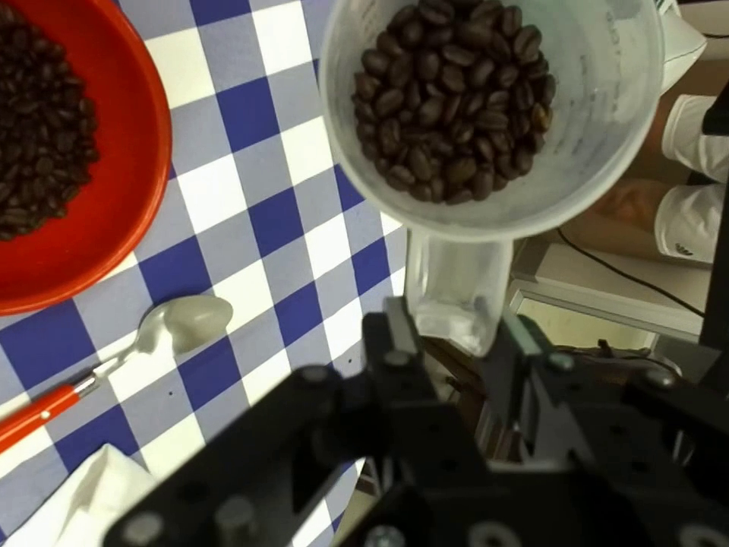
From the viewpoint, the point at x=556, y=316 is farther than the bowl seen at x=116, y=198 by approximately 68.7 in.
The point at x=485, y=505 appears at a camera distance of 3.1 in.
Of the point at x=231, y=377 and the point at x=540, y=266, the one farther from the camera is the point at x=540, y=266.
